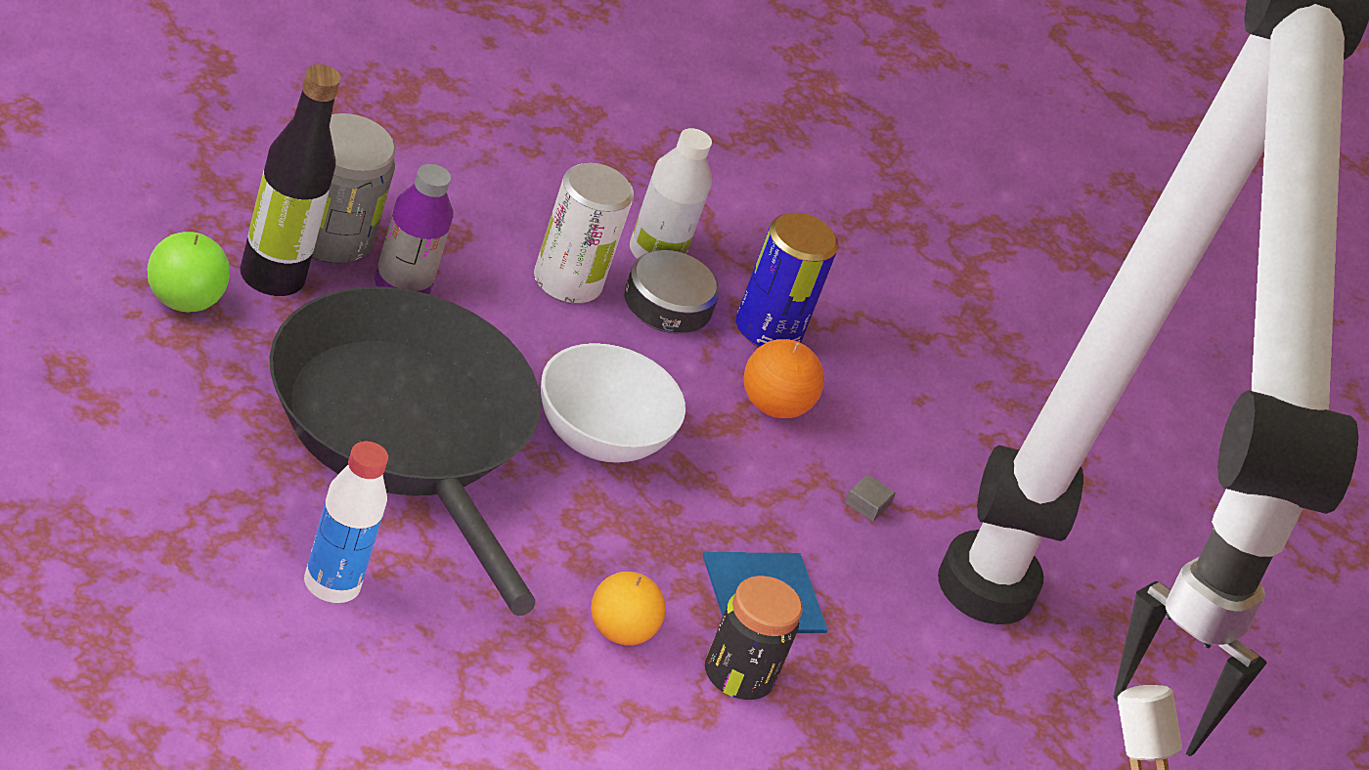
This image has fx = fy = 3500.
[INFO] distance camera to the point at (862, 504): 10.3 feet
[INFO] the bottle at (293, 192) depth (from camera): 10.0 feet
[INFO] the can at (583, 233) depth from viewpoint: 10.4 feet
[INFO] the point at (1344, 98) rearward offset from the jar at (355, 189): 2.4 feet
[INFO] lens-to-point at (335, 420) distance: 10.0 feet
